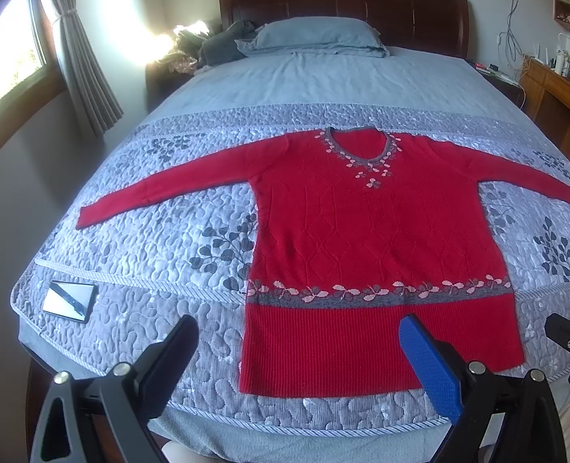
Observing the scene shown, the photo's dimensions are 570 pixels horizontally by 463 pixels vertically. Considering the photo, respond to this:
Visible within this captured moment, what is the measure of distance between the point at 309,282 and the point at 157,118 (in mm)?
849

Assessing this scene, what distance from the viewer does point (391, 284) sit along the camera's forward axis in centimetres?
29.8

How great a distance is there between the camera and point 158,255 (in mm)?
366

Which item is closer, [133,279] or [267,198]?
[133,279]

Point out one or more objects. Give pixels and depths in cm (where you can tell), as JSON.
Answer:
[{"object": "red knitted sweater", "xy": [363, 228], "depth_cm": 36.7}, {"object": "pillow", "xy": [315, 37], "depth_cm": 106.5}, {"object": "grey quilted bedspread", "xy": [144, 253], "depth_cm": 37.0}, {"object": "phone", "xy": [70, 301]}, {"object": "curtained window", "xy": [9, 61]}]

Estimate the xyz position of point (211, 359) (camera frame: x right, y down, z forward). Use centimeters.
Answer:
(-8.9, 14.9, 25.7)

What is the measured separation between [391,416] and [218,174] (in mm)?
503

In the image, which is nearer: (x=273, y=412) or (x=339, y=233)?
(x=273, y=412)

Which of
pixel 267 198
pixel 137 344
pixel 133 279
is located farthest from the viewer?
pixel 267 198

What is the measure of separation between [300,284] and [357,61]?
45.22 inches

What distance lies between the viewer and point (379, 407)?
208 mm

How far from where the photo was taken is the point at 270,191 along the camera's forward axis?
1.444 feet

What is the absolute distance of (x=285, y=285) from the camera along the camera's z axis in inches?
12.40

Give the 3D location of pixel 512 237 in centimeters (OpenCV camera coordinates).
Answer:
(40.7, 0.3, 30.9)

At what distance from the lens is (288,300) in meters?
0.301

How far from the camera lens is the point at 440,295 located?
276 millimetres

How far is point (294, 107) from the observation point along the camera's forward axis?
0.693 meters

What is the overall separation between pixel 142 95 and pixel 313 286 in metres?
1.792
